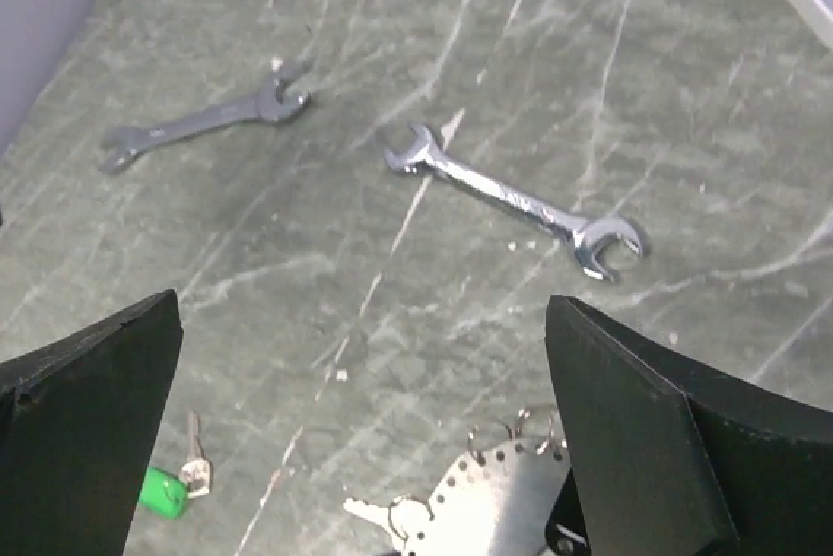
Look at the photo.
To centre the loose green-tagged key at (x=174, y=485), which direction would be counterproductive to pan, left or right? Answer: right
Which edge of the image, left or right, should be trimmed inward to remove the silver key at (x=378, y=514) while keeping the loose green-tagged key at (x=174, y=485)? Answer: right
